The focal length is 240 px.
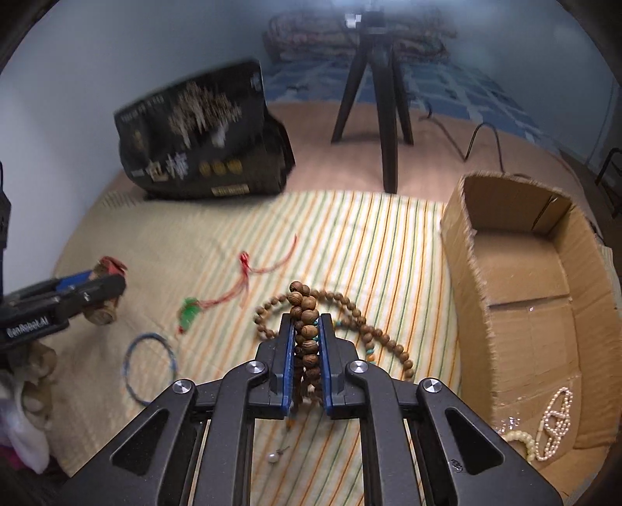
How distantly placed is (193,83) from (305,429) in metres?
0.31

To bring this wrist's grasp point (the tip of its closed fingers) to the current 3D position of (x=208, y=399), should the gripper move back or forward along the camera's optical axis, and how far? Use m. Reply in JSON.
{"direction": "back", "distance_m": 0.065}

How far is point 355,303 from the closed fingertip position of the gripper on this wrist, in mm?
59

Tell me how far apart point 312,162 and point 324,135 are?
0.07 metres

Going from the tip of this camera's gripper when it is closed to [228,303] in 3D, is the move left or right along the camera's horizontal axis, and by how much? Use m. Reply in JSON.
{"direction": "left", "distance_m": 0.066}

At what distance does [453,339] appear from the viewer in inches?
5.71

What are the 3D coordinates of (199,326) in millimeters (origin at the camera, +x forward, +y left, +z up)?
(183, 90, -57)

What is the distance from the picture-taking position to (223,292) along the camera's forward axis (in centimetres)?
19.8

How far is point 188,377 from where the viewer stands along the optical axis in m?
0.16

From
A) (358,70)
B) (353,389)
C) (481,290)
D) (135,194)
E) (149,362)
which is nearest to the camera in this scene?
(353,389)

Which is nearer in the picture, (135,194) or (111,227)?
(111,227)

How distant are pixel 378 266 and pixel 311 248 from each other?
59 mm

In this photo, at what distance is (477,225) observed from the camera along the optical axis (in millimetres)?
180

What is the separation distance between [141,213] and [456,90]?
2.613ft

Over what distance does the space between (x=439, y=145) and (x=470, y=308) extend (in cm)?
27.0

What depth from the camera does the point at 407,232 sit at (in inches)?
7.93

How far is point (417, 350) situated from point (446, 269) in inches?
2.88

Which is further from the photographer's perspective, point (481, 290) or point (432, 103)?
point (432, 103)

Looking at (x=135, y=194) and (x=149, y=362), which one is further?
(x=135, y=194)

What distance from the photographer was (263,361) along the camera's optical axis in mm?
86

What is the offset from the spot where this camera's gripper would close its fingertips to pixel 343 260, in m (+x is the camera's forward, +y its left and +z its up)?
(0.067, -0.029, 0.035)

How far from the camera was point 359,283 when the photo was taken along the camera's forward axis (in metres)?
0.18

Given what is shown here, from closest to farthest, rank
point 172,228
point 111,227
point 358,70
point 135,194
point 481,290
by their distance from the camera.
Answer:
point 481,290 < point 358,70 < point 172,228 < point 111,227 < point 135,194

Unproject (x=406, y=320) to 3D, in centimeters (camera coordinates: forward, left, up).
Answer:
(16.1, -7.4, -4.5)

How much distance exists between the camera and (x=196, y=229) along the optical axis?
0.24m

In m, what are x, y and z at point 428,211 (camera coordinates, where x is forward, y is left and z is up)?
(0.210, -0.120, 0.047)

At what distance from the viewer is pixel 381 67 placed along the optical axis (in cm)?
16.5
